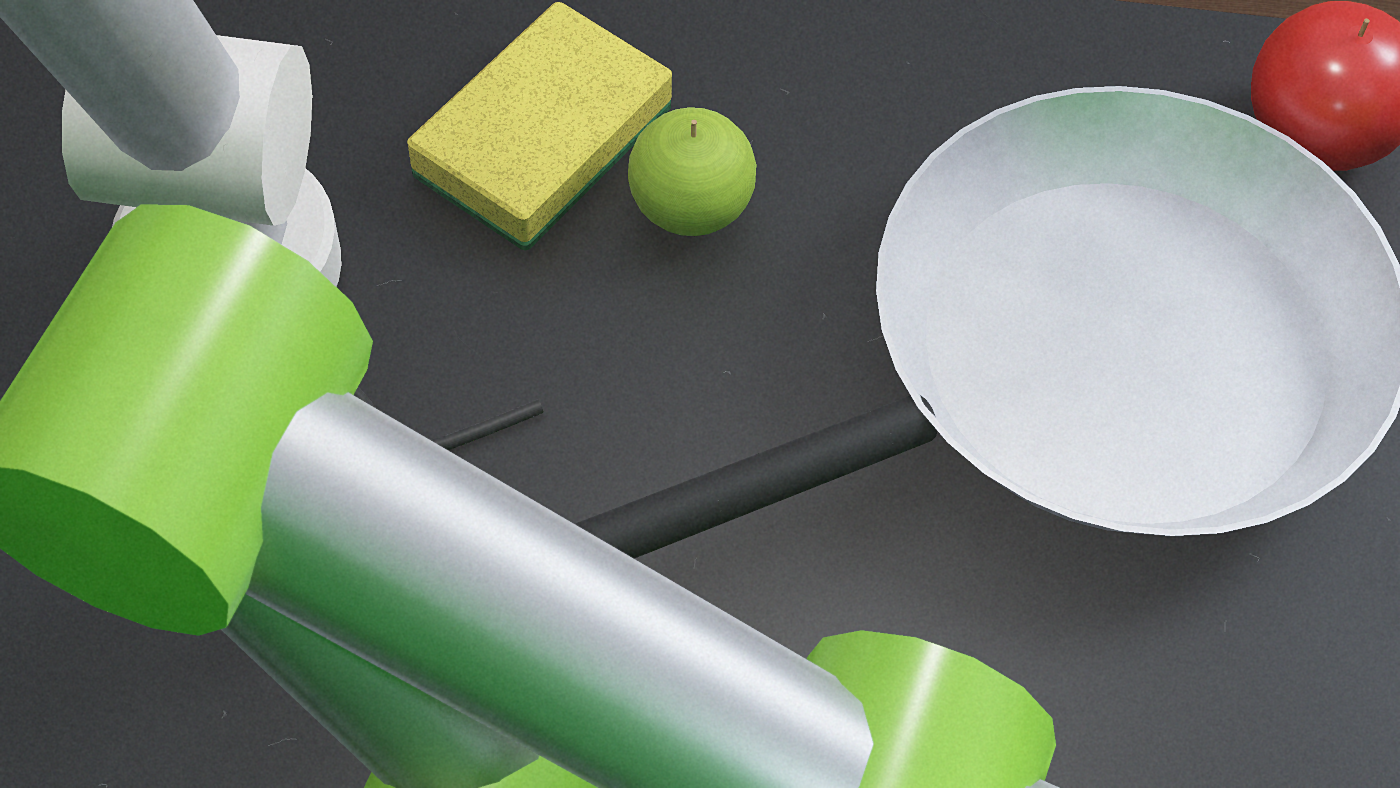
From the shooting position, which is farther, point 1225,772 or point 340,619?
point 1225,772

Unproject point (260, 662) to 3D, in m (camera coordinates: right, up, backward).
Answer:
(-0.128, -0.078, -0.627)

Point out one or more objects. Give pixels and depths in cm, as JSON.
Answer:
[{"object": "sponge", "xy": [540, 125], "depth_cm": 102.5}]

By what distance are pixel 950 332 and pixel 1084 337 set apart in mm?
62

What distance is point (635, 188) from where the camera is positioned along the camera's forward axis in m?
1.00

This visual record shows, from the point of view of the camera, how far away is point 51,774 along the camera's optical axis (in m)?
0.88

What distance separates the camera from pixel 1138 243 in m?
1.03

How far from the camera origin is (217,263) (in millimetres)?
561

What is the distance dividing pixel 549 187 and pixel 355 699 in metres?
0.42

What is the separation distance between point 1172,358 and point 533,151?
314 millimetres

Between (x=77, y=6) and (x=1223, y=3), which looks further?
(x=1223, y=3)

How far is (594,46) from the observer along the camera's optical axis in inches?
41.38

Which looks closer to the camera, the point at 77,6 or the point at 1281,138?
the point at 77,6

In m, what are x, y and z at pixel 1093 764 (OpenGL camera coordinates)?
(0.164, -0.154, -0.897)

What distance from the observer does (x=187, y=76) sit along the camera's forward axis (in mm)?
814

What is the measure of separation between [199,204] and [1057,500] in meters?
0.39

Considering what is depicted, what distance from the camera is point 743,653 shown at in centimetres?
60.5

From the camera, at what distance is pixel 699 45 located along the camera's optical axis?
42.89 inches
